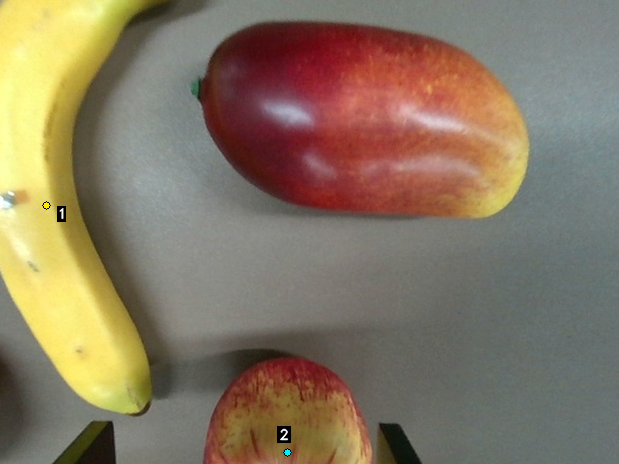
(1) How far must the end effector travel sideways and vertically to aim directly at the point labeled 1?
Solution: left: 3.1 in, up: 3.5 in
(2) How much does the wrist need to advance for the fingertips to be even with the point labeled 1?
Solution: roughly 0.6 in
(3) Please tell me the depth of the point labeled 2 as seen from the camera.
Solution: roughly 6.2 in
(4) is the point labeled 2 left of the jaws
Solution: no
